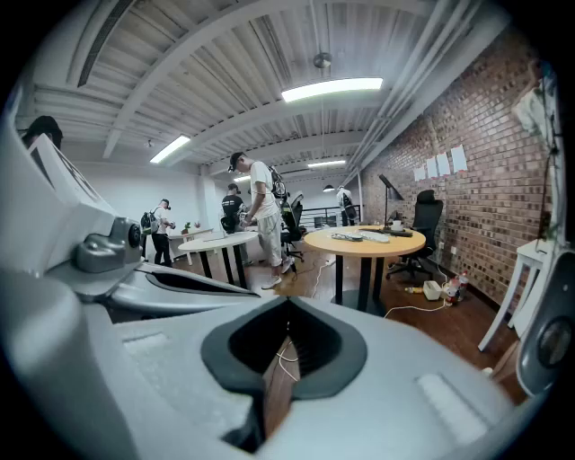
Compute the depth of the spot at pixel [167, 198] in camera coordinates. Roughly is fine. 3.0 meters.
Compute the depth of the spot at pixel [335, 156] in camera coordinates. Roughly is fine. 4.8 meters.
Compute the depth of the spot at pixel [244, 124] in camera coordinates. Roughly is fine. 2.1 meters.
